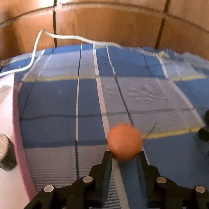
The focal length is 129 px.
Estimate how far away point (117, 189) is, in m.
0.12
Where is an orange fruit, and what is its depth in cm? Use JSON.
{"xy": [125, 145], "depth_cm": 11.8}
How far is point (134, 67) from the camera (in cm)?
30.1
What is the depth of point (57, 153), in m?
0.13
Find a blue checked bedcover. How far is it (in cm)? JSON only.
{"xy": [61, 105], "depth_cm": 18.4}
